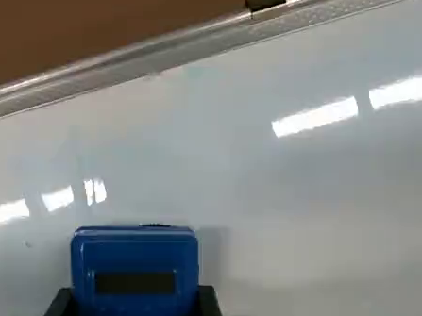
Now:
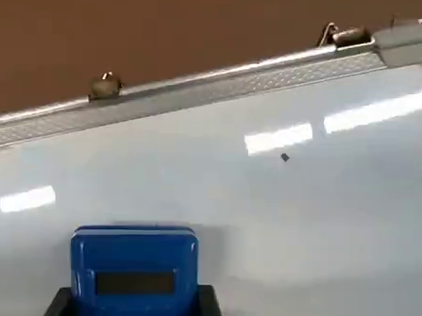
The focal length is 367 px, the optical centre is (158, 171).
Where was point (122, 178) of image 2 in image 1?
[287, 96]
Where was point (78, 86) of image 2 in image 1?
[221, 8]
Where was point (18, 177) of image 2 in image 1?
[170, 105]
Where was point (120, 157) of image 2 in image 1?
[283, 73]
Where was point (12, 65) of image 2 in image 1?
out of view
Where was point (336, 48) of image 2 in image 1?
out of view
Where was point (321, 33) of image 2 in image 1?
out of view
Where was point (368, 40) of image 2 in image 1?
out of view
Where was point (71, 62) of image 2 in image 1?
out of view
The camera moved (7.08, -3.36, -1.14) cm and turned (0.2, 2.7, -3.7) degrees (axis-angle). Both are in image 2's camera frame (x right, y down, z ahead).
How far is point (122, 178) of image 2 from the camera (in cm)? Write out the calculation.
Same point in image 1: (287, 96)
Lens distortion: small
With the camera's turn undone = (287, 96) rotated by (-0.2, -2.7, 3.7) degrees = (272, 106)
Parallax in x = 272 - 122 = 150 px
Pixels from centre = 272 - 158 = 114 px
Depth = (focal length * move right - pixels from centre * move ahead) / parallax = (367 * 7.08 - 114 * (-1.14)) / 150 = (2598.36 - (-129.96)) / 150 = 2728.32 / 150 = 18.2 cm
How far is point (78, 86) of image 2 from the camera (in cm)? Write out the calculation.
Same point in image 1: (221, 8)
Lens distortion: small
With the camera's turn undone = (221, 8) rotated by (-0.2, -2.7, 3.7) degrees = (213, 15)
Parallax in x = 213 - 78 = 135 px
Pixels from centre = 213 - 158 = 55 px
Depth = (focal length * move right - pixels from centre * move ahead) / parallax = (367 * 7.08 - 55 * (-1.14)) / 135 = (2598.36 - (-62.7)) / 135 = 2661.06 / 135 = 19.7 cm
